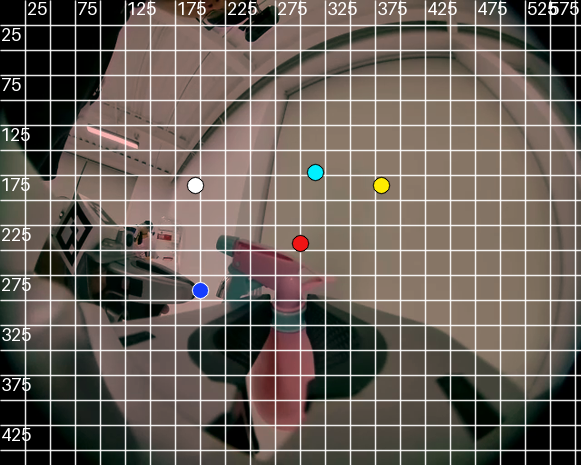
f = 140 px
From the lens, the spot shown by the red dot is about 0.587 metres away.
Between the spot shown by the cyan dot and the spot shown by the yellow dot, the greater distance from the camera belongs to the spot shown by the cyan dot.
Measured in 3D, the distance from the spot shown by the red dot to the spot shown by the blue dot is 0.670 metres.
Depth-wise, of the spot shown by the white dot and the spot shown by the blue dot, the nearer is the spot shown by the blue dot.
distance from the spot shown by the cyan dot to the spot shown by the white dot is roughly 1.304 metres
